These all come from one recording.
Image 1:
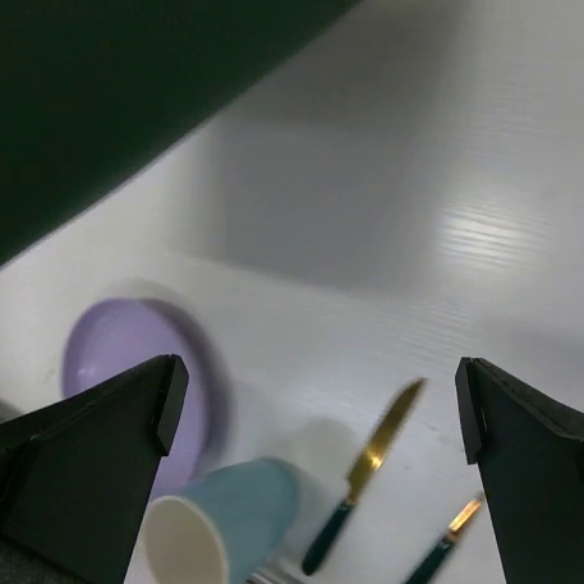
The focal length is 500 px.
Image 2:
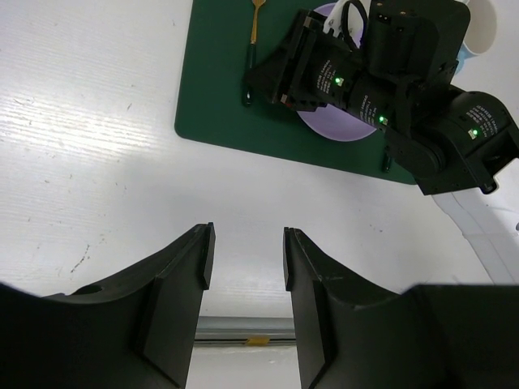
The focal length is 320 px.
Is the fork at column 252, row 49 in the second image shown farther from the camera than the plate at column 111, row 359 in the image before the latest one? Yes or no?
no
